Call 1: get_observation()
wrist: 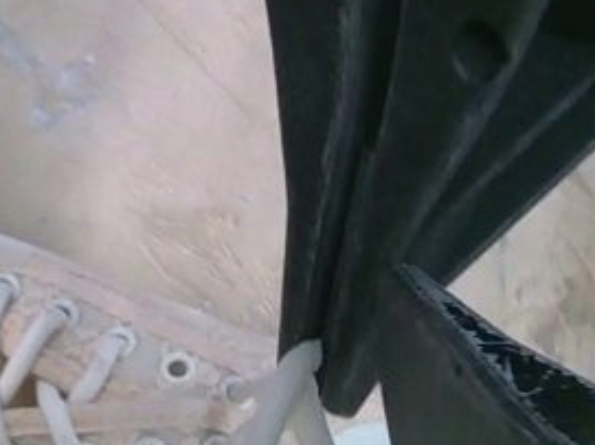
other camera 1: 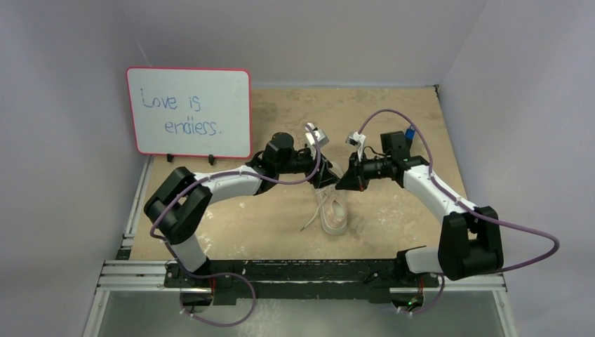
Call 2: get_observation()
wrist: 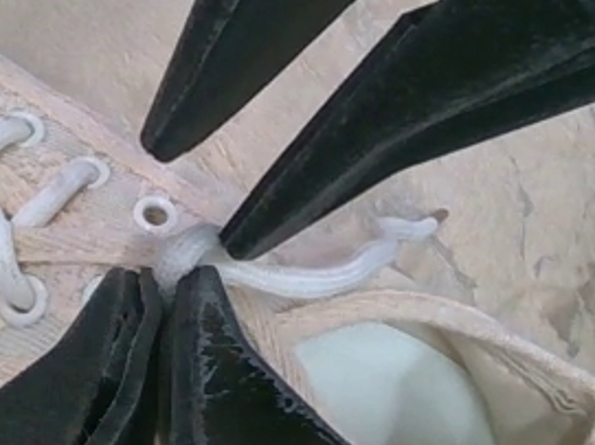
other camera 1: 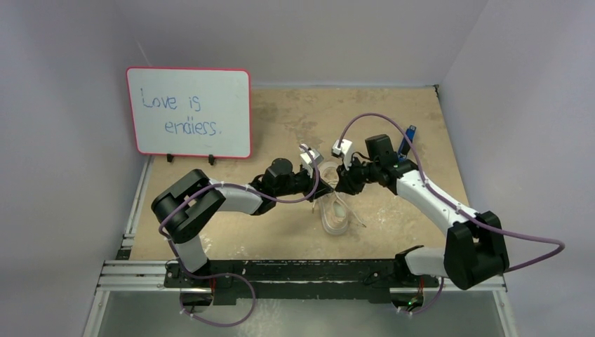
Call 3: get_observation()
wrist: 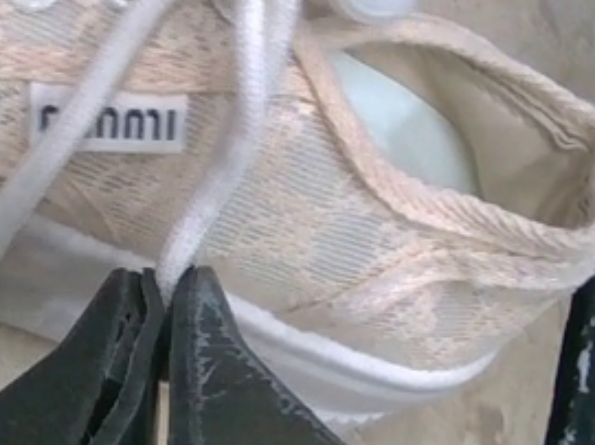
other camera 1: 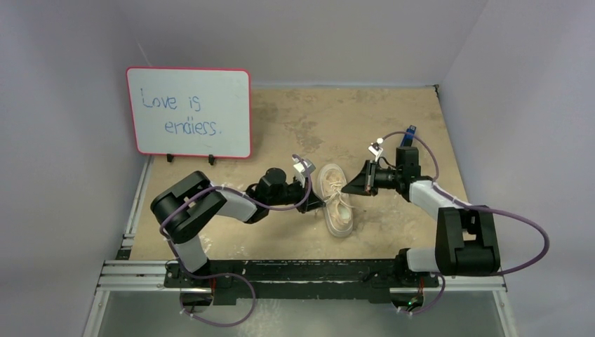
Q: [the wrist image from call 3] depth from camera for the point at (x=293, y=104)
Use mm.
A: 155 mm
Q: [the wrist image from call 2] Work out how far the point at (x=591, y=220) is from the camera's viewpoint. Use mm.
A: 341 mm
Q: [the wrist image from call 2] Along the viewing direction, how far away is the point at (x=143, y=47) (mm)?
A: 268 mm
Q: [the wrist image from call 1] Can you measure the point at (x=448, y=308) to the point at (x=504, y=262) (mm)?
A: 250 mm
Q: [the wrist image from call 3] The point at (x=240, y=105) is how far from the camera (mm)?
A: 147 mm
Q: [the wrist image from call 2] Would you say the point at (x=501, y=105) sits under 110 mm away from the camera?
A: No
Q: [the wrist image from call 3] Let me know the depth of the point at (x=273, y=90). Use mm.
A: 148 mm
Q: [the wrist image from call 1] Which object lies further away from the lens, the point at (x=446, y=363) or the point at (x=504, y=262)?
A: The point at (x=504, y=262)
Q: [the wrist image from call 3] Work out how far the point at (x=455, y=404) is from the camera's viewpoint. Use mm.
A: 268 mm
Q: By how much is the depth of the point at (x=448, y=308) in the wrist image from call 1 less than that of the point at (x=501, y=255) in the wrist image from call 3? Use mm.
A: 56 mm
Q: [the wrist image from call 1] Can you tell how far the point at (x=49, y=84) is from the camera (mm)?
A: 313 mm
